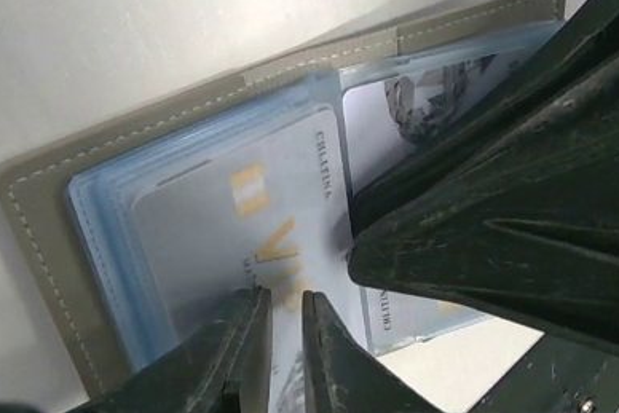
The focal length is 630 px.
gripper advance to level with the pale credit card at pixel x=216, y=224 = 1.0cm
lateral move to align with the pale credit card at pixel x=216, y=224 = Left by 1.5cm
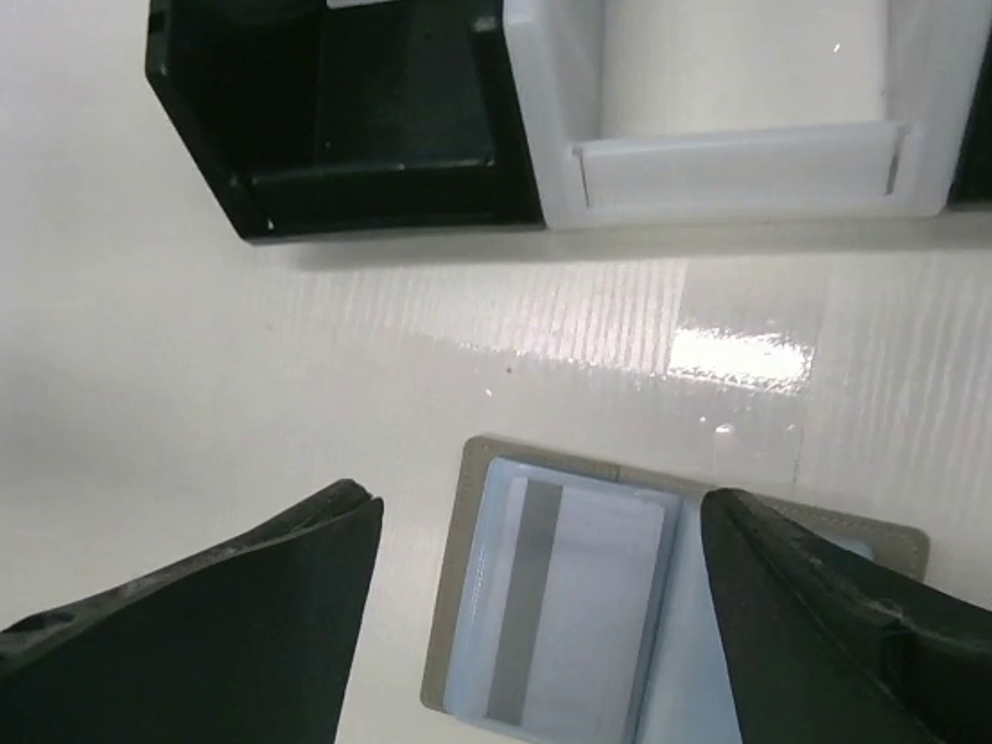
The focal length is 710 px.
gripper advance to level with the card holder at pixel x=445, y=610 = 3.3cm
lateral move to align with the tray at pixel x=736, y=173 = Right by 5.8cm
